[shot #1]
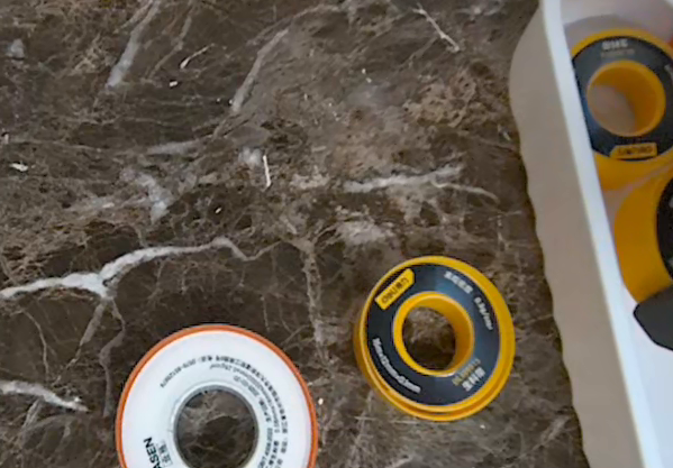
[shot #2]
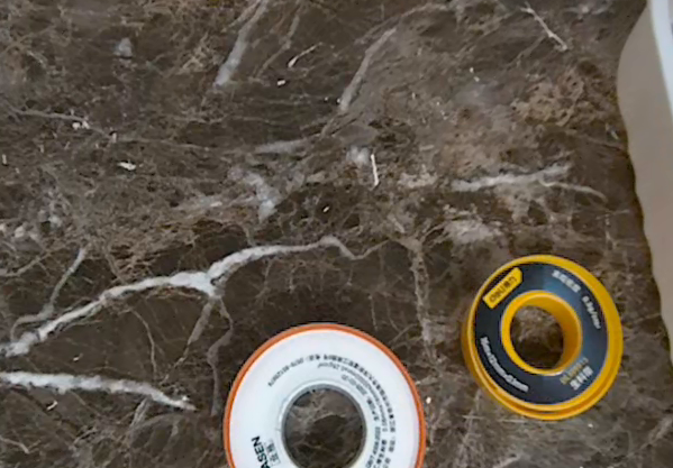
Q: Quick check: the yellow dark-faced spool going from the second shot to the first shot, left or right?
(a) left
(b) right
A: a
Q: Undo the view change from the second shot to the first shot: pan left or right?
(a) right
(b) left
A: b
